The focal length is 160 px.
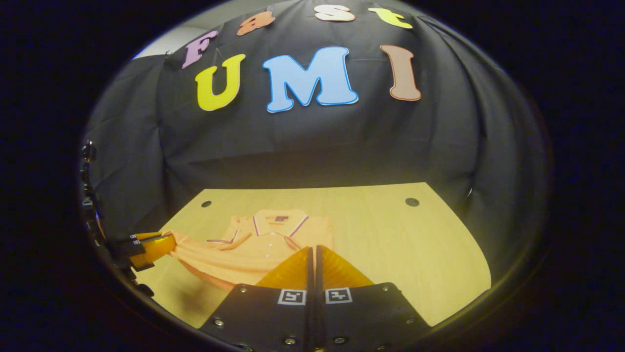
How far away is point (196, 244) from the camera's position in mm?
325

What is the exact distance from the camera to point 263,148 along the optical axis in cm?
58.1

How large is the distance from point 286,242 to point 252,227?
12.7 cm

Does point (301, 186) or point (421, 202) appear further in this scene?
point (301, 186)

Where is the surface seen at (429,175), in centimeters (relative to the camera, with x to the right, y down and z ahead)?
(50.6, -2.1, 54.2)

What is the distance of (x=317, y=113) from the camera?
50.8 cm

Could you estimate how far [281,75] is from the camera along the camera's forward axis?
1.494 ft

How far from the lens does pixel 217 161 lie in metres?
0.615

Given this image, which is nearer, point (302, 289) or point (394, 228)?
point (302, 289)

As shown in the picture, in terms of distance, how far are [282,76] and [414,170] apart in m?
0.670

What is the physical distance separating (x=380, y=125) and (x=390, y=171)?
209 millimetres

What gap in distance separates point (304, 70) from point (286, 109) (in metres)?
0.189

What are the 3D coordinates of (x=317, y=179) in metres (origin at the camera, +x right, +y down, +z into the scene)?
(0.018, -0.004, 0.617)

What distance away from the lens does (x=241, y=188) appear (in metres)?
0.667

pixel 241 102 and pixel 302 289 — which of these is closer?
pixel 302 289

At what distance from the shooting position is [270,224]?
0.430m

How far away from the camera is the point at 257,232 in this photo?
40.0 centimetres
